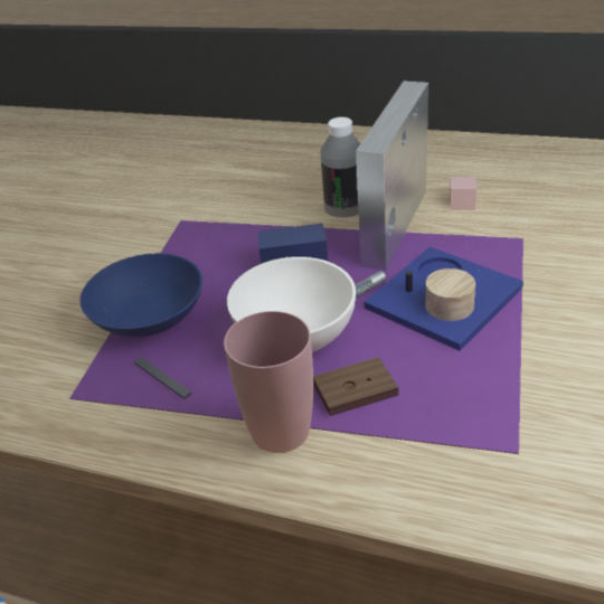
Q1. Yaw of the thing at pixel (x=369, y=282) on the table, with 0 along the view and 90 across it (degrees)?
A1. 55

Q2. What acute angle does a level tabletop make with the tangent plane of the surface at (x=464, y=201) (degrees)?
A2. 90

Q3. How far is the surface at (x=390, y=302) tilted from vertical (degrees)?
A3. 90

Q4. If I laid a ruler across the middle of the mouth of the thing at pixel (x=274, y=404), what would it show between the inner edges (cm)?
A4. 7.5

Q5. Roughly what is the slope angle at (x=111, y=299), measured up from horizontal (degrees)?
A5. 42

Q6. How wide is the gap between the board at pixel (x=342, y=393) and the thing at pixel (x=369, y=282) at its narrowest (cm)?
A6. 11.3

